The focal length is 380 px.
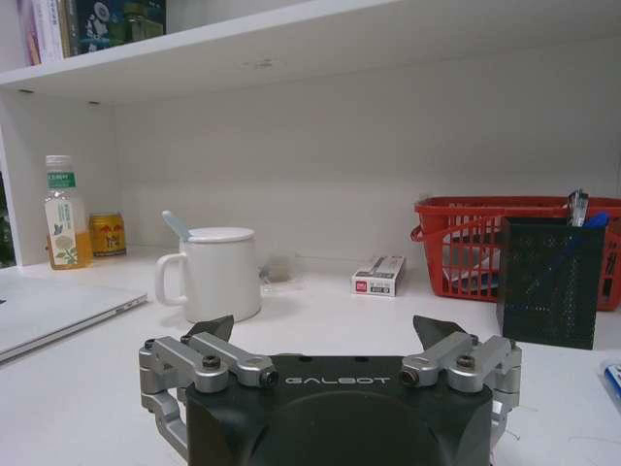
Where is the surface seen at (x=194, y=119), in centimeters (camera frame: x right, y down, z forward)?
(-23.5, -24.2, 79.3)

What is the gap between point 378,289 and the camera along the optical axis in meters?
0.496

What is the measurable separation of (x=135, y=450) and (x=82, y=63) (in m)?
0.572

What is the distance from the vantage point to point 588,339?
33.1 cm

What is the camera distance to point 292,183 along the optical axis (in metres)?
0.722

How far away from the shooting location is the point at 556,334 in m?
0.340

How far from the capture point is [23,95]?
0.710 m

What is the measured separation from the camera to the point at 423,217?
1.541 feet

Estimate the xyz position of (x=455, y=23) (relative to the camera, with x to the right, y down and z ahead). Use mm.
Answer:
(172, -245, 437)

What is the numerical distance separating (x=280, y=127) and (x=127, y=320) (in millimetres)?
441

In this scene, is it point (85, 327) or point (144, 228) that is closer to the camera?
point (85, 327)

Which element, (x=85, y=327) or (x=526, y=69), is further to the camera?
(x=526, y=69)

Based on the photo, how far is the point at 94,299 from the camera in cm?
47.4

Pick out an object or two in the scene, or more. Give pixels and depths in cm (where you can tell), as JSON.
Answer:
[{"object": "bottle", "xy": [61, 229], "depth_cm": 67.2}, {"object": "small box", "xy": [378, 275], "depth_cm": 50.9}, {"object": "can", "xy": [108, 235], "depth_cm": 75.4}, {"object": "black mesh pen holder", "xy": [549, 282]}, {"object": "white mug", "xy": [215, 271], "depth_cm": 40.2}, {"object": "red basket", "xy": [466, 209], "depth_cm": 43.2}]

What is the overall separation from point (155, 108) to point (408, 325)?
719 mm

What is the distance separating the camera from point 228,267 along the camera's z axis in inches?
16.01

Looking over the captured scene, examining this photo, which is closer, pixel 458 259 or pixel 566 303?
pixel 566 303

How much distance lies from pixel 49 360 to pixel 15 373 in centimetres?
2.6
